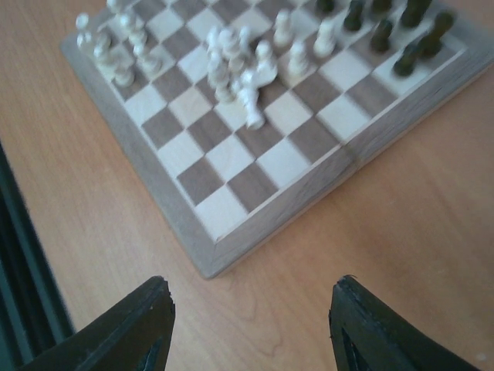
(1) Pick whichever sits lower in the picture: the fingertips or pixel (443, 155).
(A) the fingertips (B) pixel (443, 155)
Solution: (A)
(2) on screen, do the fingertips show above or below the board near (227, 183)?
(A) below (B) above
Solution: (A)
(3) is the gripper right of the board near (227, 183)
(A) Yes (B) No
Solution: (A)
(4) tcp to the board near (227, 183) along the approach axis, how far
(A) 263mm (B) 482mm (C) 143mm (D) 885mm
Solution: (C)
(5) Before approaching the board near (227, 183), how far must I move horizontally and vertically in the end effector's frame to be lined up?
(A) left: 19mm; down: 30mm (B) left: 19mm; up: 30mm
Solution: (A)
